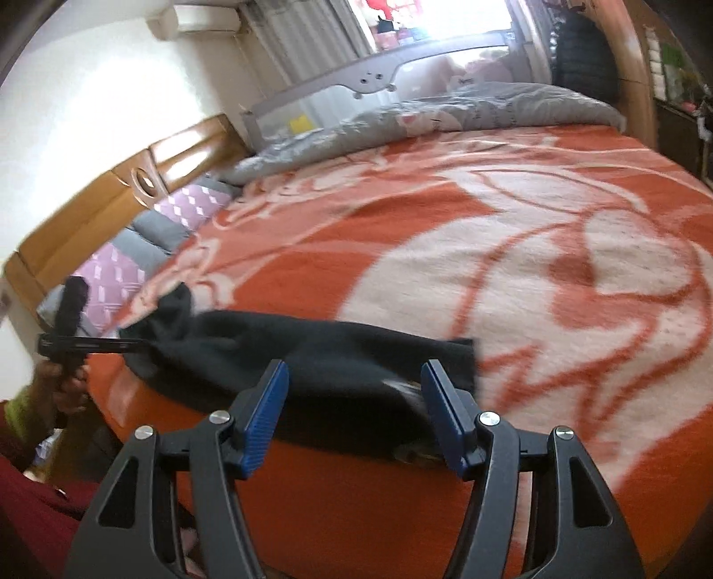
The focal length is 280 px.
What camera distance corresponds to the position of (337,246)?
463 mm

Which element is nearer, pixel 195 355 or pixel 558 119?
pixel 195 355

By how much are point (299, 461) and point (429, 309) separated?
18.8cm

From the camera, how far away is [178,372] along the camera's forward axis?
296 millimetres

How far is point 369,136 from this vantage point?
3.066ft

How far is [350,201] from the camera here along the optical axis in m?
0.60

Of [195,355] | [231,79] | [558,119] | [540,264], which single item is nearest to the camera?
[540,264]

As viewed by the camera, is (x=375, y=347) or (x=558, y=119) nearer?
(x=375, y=347)

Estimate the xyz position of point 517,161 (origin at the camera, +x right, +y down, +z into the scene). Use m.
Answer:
(0.363, -0.292, 0.476)

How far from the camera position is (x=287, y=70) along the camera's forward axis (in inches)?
72.19

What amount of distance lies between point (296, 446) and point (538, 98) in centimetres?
117.5

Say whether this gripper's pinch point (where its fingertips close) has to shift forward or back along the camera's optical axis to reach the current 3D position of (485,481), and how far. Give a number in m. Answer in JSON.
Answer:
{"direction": "back", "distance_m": 0.080}

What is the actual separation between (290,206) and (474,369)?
2.314 feet

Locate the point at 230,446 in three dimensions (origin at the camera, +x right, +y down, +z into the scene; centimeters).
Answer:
(-3.7, 4.6, 6.7)

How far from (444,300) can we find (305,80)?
1.85 metres

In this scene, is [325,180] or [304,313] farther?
[325,180]

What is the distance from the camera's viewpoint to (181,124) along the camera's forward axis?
50.47 inches

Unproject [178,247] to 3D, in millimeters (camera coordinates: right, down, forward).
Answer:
(-777, -207, 1036)

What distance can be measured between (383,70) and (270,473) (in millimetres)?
1827

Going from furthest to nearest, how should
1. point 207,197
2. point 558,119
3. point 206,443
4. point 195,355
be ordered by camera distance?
point 207,197 → point 558,119 → point 195,355 → point 206,443

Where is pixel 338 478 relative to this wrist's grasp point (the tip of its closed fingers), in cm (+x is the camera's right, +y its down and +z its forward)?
(-1.2, 10.0, 4.0)

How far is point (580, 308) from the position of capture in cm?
18.7

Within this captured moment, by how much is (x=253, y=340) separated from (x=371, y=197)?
421mm

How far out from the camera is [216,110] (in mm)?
1531

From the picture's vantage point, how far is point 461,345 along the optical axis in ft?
0.68

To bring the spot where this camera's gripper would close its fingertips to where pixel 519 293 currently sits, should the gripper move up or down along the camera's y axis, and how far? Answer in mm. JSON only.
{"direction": "up", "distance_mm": 36}

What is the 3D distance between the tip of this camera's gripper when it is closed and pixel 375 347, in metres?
0.09
